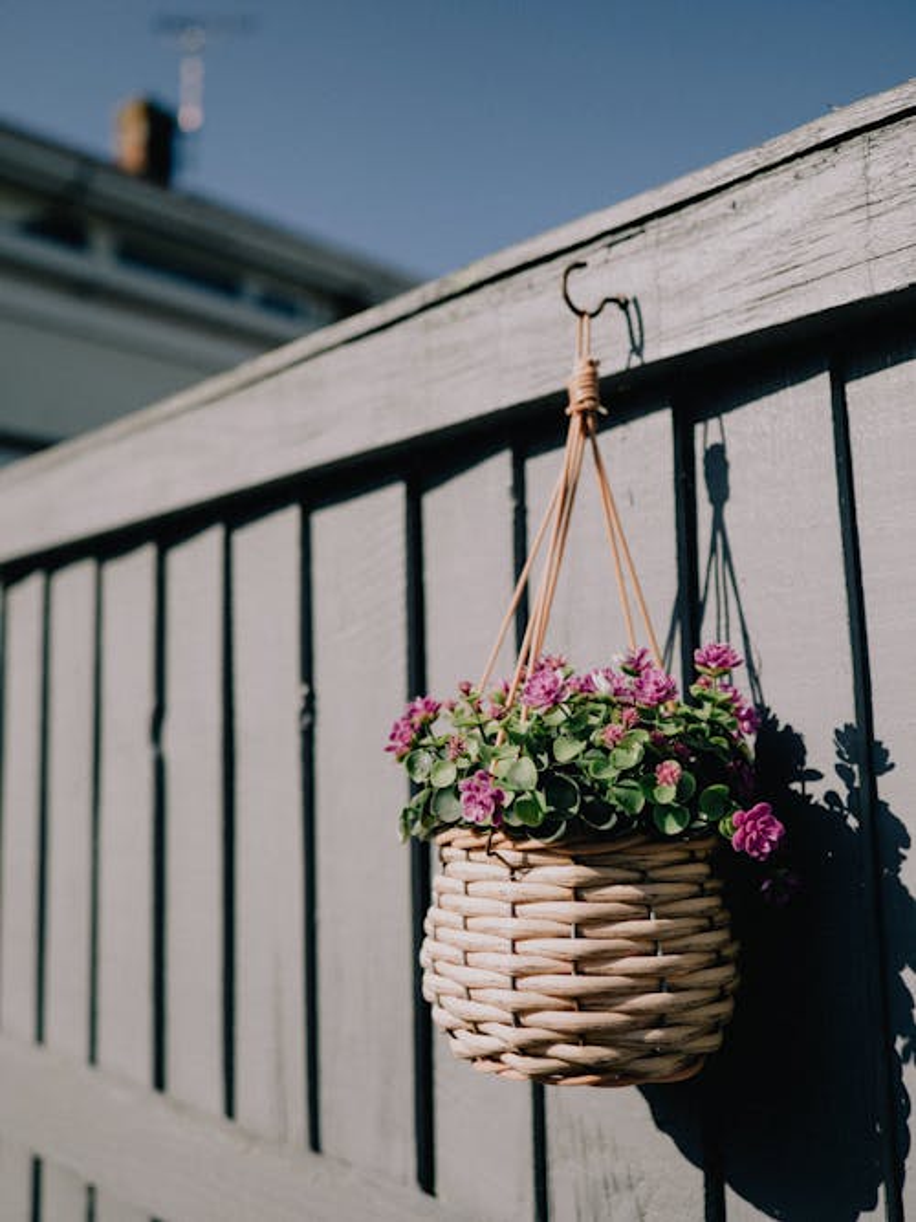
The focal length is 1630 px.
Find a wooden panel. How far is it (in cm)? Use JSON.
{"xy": [363, 834], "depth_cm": 136.6}
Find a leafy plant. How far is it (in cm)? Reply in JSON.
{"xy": [588, 757], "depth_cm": 98.9}
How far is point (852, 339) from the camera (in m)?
1.09
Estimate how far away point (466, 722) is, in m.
1.04
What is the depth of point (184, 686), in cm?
159.3
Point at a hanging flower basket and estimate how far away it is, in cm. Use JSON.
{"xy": [585, 838], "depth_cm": 98.3}
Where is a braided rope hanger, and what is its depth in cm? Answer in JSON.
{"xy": [563, 515], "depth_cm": 113.6}
